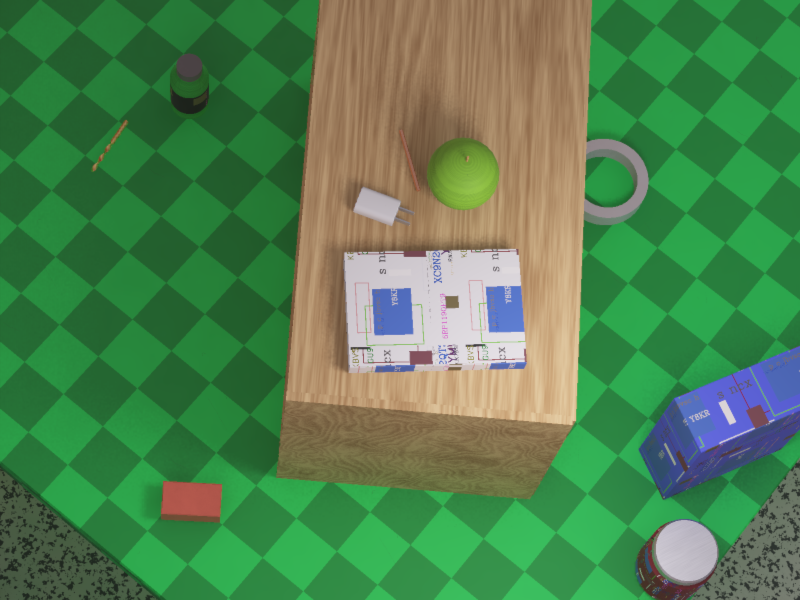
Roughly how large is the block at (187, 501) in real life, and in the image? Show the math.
Real span: about 6.4 cm
Edges: (162, 500), (220, 503)
Span in pixels = sqrt((220 - 162)^2 + (503 - 500)^2) = 58 px
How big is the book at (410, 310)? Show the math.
Real span: about 17.9 cm
Edges: (346, 312), (522, 308)
Span in pixels = sqrt((522 - 346)^2 + (312 - 308)^2) = 176 px
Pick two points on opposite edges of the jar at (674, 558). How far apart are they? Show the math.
Real span: about 7.5 cm
Edges: (652, 535), (701, 585)
Span in pixels = sqrt((701 - 652)^2 + (585 - 535)^2) = 70 px
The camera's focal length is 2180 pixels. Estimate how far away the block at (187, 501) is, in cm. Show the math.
Distance = focal length * real span / span in pixels = 2180 * 6.4 / 58 = 240.6 cm
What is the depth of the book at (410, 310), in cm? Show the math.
Distance = focal length * real span / span in pixels = 2180 * 17.9 / 176 = 221.7 cm
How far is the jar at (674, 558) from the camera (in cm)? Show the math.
Distance = focal length * real span / span in pixels = 2180 * 7.5 / 70 = 233.6 cm
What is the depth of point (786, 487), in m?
3.176
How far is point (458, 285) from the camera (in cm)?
222.2
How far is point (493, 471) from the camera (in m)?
2.387
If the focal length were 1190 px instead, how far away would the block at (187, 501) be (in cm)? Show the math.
Distance = focal length * real span / span in pixels = 1190 * 6.4 / 58 = 131.3 cm
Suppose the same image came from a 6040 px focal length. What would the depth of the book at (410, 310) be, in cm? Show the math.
Distance = focal length * real span / span in pixels = 6040 * 17.9 / 176 = 614.3 cm
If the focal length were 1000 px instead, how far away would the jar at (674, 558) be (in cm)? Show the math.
Distance = focal length * real span / span in pixels = 1000 * 7.5 / 70 = 107.1 cm
